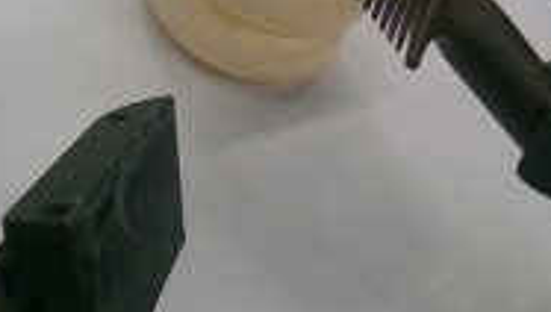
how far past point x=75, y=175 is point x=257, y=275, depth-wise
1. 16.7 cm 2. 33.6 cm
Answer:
1
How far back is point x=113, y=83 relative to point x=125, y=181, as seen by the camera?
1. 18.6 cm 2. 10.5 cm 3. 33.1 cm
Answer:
1
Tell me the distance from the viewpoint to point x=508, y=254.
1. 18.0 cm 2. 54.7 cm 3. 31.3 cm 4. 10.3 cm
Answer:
3
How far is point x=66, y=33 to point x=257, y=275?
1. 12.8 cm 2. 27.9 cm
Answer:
1
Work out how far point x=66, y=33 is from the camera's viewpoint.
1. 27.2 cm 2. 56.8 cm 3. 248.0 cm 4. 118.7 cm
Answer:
1
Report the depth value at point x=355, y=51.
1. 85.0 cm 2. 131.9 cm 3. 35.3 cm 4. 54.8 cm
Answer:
3
